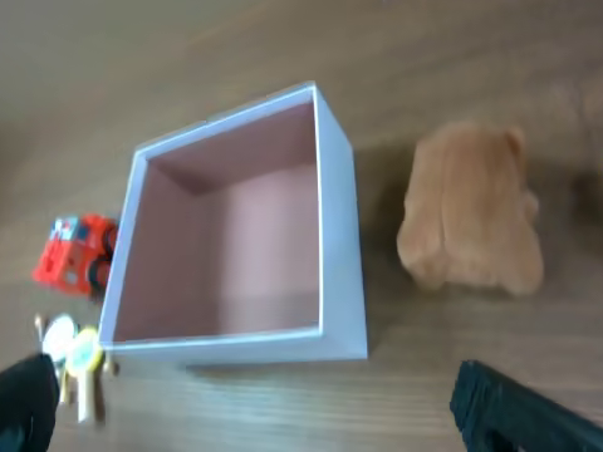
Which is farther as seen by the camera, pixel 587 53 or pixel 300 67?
pixel 300 67

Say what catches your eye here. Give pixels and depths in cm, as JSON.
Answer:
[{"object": "brown plush", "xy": [467, 207], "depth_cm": 23.6}]

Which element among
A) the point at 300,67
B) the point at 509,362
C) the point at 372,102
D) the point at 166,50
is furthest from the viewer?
the point at 166,50

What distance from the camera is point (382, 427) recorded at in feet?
0.92

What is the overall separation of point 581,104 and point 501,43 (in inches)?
3.69

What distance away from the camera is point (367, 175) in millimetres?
374

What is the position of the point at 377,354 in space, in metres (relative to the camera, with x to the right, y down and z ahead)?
(0.054, 0.094, 0.303)

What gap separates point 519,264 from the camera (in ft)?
0.84

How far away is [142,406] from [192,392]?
0.06m

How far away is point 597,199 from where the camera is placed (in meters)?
0.29

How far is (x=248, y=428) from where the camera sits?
320 mm

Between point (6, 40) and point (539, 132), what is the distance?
2.552ft

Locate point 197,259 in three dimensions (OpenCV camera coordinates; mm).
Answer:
(-109, 35, 418)

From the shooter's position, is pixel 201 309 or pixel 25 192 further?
pixel 25 192

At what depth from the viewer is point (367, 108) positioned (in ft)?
1.34

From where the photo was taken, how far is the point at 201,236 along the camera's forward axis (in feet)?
1.41

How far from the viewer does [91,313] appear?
1.498ft

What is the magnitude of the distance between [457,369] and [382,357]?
5.0 cm
